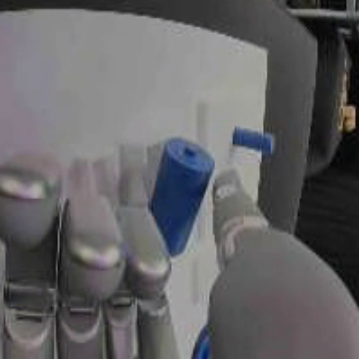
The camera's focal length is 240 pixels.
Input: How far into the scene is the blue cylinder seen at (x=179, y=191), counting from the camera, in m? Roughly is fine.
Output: 0.15 m from the camera.
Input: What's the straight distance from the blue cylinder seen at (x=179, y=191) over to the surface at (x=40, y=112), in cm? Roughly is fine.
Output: Just about 9 cm.
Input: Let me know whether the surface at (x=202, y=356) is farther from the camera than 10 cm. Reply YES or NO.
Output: YES.
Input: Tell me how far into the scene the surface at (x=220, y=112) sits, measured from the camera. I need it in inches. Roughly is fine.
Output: 9 in.
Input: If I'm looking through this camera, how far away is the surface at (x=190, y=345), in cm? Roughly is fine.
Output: About 27 cm.
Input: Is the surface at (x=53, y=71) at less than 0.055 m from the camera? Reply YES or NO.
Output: NO.
